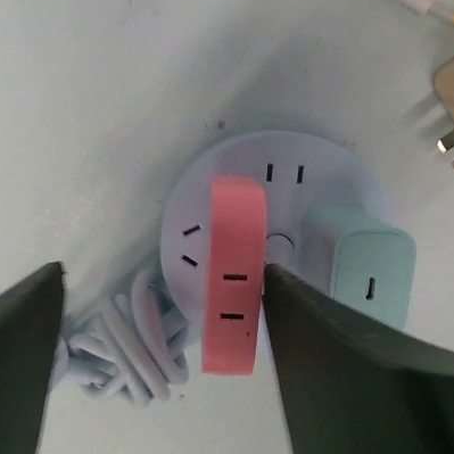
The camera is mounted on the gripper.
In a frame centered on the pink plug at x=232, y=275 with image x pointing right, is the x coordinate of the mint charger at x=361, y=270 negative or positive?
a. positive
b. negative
a. positive
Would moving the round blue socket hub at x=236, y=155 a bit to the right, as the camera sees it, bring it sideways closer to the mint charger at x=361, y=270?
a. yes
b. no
a. yes
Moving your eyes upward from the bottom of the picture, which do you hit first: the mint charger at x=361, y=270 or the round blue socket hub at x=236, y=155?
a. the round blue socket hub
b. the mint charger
b. the mint charger
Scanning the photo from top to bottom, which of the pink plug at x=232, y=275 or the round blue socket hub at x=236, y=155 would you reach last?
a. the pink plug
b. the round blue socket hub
a. the pink plug
